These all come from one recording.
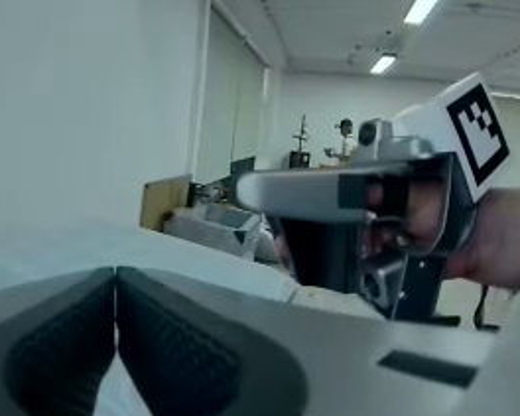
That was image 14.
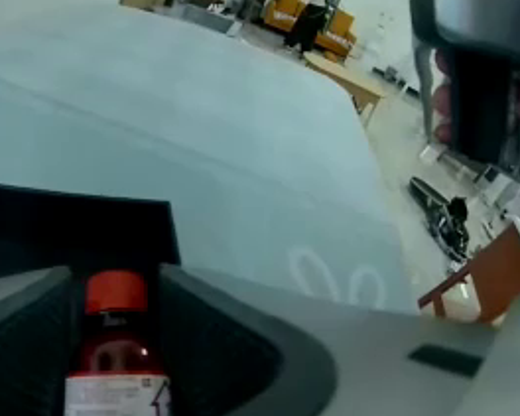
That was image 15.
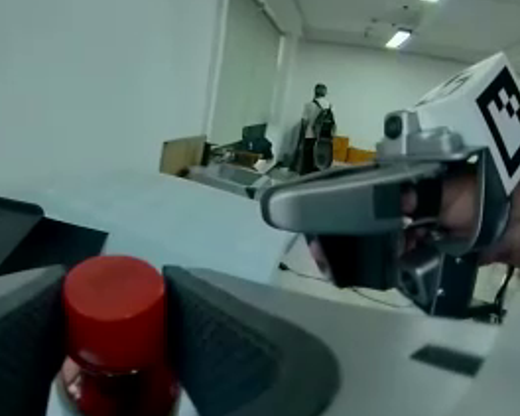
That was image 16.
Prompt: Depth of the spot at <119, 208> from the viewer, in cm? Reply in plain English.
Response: Around 66 centimetres.

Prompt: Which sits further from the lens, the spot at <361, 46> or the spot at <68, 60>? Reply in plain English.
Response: Probably the spot at <361, 46>.

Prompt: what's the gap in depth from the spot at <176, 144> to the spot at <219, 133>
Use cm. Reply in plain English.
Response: About 133 centimetres.

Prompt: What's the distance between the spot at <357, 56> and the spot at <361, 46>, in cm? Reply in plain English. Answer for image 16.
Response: Looks like 20 centimetres.

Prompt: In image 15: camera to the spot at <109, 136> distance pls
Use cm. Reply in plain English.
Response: 24 centimetres or so.

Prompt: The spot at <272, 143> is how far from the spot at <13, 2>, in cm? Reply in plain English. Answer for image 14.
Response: Roughly 506 centimetres.

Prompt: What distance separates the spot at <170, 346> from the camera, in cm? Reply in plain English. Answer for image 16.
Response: 11 centimetres from the camera.

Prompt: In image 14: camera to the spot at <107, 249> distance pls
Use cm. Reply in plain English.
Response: Depth: 68 centimetres.

